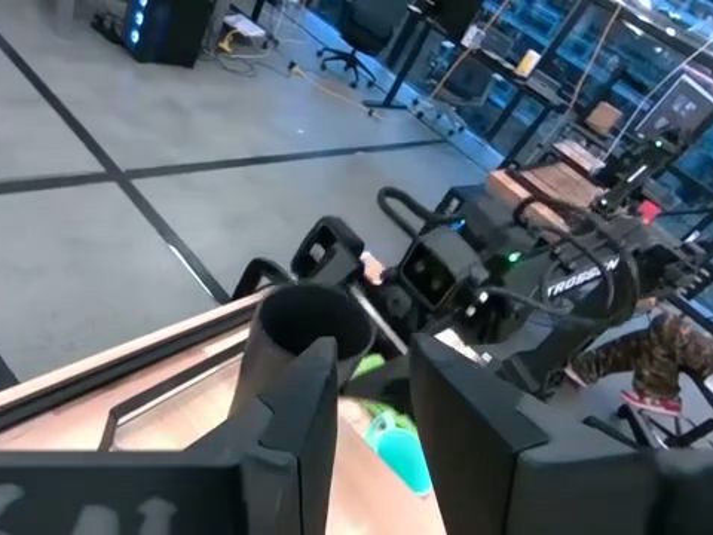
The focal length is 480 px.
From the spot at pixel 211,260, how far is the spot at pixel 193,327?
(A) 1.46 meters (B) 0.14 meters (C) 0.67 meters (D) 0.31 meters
(A)
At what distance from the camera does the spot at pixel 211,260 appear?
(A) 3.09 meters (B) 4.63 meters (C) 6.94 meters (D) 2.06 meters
(D)
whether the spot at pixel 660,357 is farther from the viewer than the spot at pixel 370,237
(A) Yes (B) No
(B)
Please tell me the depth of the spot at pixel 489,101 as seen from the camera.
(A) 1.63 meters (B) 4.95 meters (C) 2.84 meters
(B)
